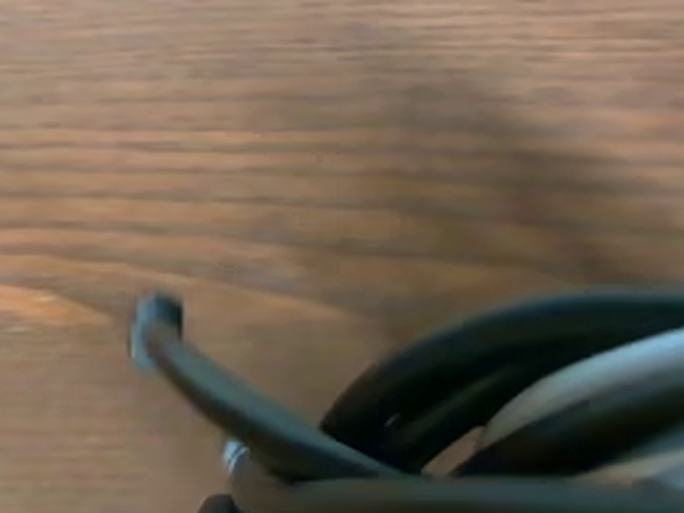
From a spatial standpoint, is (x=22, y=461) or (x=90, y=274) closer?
(x=22, y=461)

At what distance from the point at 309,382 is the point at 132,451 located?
0.181 feet

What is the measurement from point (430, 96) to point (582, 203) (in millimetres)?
64

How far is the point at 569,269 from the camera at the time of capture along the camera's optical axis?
0.862 feet

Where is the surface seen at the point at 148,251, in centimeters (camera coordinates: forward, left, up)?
(27.7, 6.3, 0.2)

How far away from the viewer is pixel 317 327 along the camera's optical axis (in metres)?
0.260

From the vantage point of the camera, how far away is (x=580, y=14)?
30.5cm

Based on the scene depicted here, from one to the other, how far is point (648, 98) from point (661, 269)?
0.063m

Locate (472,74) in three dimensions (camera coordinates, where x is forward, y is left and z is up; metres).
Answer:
(0.297, -0.045, 0.063)

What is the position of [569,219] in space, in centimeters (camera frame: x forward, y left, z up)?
(27.0, -7.0, 1.2)

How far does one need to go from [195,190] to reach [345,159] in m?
0.051

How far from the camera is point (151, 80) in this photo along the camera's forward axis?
309 mm

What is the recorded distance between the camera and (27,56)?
0.319m

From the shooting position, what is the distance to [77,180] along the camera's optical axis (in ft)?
0.956

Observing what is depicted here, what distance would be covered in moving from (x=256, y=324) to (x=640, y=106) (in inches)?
5.71

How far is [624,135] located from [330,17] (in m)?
0.113

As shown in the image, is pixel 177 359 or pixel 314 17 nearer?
pixel 177 359

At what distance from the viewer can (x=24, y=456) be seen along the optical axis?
249 millimetres

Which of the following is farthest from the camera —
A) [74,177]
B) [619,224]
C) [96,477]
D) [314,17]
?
[314,17]

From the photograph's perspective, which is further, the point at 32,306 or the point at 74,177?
the point at 74,177

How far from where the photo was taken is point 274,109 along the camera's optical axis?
298 mm

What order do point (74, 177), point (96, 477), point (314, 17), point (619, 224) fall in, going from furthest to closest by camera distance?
point (314, 17), point (74, 177), point (619, 224), point (96, 477)

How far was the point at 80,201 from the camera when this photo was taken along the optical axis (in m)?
0.287
